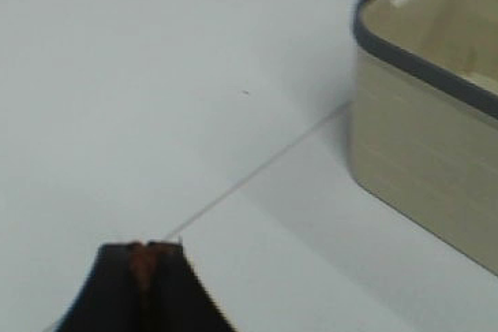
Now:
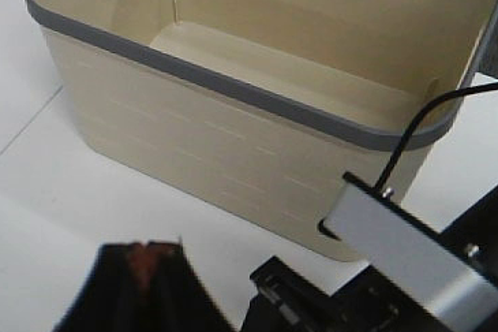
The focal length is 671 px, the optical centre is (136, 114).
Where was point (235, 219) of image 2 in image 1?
out of view
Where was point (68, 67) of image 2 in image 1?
[375, 97]
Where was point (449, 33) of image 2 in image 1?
out of view
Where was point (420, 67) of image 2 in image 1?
out of view
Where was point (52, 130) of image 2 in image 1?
[319, 156]
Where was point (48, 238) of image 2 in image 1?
[304, 261]
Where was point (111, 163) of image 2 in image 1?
[379, 203]
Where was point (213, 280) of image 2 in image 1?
out of view
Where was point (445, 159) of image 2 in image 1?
out of view
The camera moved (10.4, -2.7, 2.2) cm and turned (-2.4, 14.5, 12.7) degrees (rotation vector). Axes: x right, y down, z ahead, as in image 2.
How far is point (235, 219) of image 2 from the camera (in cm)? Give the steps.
Same point in image 1: out of view, so can't triangulate
Depth by eye ~ 64.6 cm
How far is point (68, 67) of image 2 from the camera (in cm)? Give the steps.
Same point in image 1: (375, 97)
Lens distortion: small
Without the rotation = (375, 97) rotated by (2.4, -14.5, -12.7) degrees = (186, 39)
Shift in x = 186 - 68 = 118 px
Pixels from centre = 186 - 136 = 50 px
Depth = (focal length * move right - pixels from centre * move ahead) / shift = (671 * 10.4 - 50 * 2.2) / 118 = (6978.4 - 110) / 118 = 6868.4 / 118 = 58.2 cm
